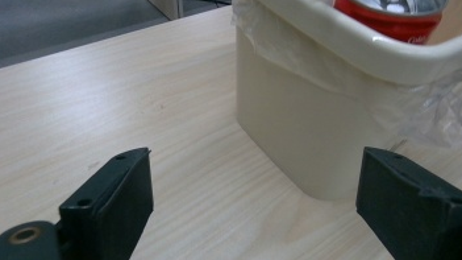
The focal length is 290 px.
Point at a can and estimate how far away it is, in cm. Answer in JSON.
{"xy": [399, 9], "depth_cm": 14.5}
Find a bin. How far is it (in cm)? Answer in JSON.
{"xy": [344, 89], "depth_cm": 16.0}
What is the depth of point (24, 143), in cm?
26.9
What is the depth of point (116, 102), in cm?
31.1
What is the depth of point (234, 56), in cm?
38.0
